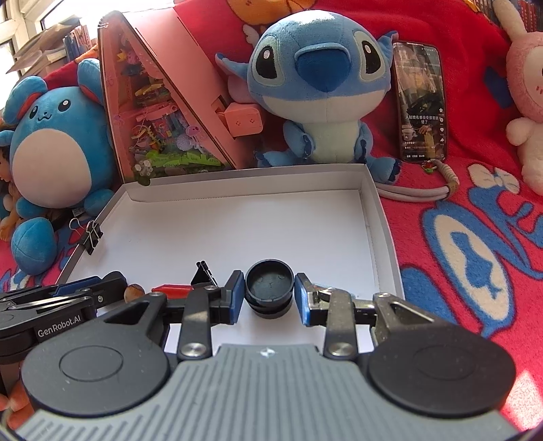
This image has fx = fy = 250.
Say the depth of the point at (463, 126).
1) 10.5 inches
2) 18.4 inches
1
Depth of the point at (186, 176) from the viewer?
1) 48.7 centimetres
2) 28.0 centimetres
2
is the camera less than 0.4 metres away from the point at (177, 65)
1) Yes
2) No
1
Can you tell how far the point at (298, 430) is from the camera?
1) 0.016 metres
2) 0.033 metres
2
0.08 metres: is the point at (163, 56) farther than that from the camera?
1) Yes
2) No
1
